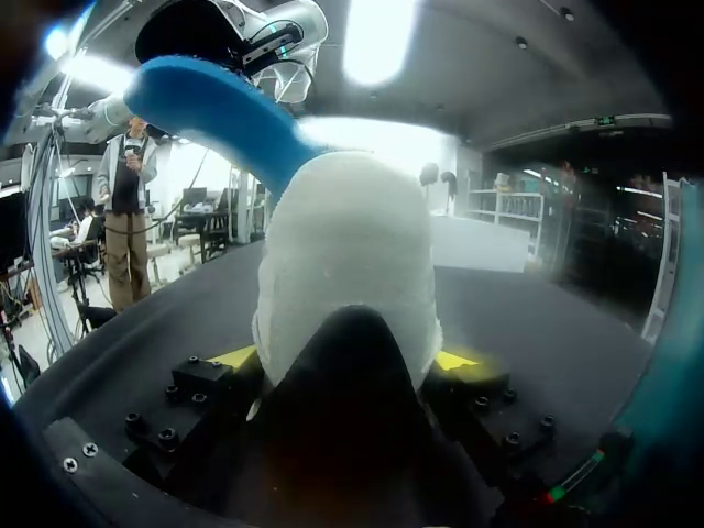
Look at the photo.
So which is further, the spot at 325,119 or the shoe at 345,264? the spot at 325,119
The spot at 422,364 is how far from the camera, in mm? 82 millimetres
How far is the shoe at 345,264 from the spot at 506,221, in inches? 168.7 inches
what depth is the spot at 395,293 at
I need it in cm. 7.4 centimetres
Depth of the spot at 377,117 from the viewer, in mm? 3940 millimetres
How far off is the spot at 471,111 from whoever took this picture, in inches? 128.6 inches
